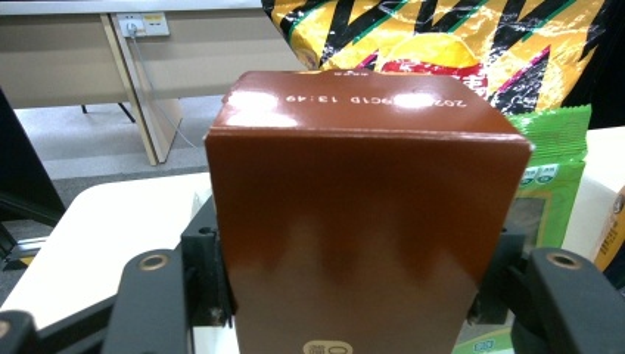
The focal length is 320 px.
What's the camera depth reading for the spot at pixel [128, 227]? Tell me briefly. About 30.9 cm.
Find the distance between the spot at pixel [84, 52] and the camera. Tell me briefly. Somewhere near 125.7 cm.
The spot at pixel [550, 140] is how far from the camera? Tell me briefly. Somewhere near 15.0 cm.
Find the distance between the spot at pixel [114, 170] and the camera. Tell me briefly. About 154.7 cm.
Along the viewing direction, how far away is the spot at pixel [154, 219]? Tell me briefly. Around 31.9 cm.
